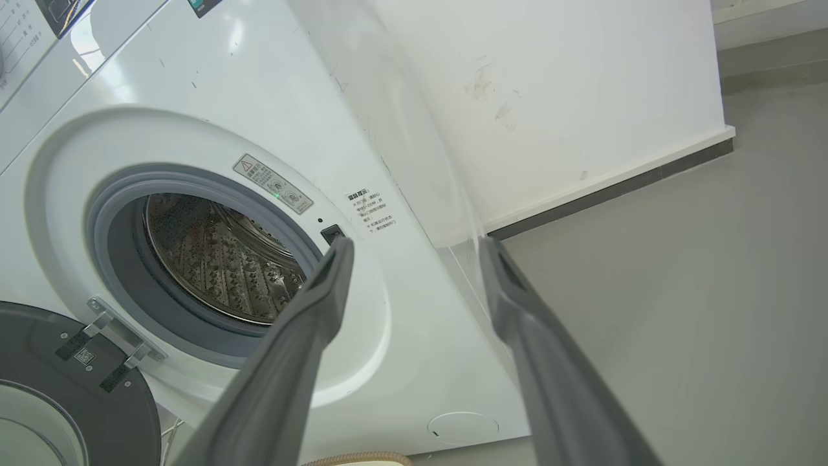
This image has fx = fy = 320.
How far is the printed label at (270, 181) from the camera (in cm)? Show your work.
Real size ~ 8.3 cm
Opposite edges: (239, 160), (308, 207)
Size in pixels = sqrt((308 - 239)**2 + (207 - 160)**2) = 83 px
Distance from the camera = focal length * real size / size in pixels = 320 * 8.3 / 83 = 32.0 cm
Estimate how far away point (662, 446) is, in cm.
43.8
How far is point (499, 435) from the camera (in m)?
0.526
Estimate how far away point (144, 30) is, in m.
0.253
